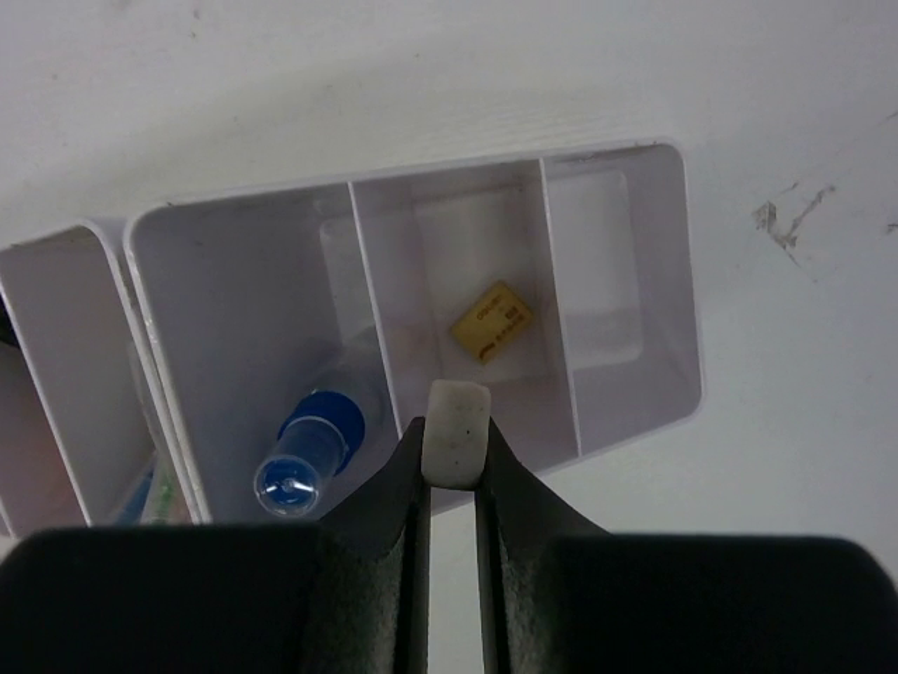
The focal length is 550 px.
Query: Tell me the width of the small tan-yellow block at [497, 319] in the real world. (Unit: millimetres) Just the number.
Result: 23
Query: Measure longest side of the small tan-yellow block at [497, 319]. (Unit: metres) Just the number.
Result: 0.033
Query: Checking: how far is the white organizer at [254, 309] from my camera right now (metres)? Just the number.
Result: 0.159
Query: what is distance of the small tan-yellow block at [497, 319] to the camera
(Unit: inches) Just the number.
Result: 9.6
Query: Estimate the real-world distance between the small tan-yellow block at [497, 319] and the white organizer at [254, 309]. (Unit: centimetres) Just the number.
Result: 11.3
